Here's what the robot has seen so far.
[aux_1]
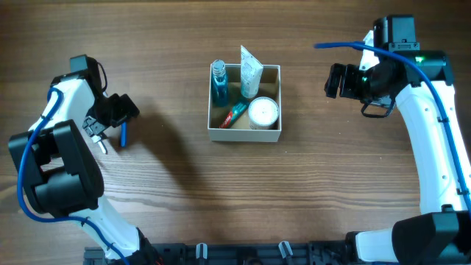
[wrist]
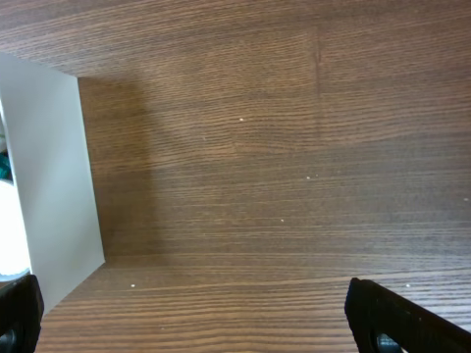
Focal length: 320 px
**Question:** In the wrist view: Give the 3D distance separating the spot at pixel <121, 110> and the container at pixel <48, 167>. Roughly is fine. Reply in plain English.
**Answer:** Approximately 4 in.

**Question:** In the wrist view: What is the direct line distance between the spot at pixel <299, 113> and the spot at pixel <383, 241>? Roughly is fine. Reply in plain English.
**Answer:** roughly 5 in

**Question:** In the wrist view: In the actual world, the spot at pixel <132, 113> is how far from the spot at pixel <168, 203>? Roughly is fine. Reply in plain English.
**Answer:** The distance is about 4 in.

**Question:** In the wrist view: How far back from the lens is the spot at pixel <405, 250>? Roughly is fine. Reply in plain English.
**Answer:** The depth is 12 in.

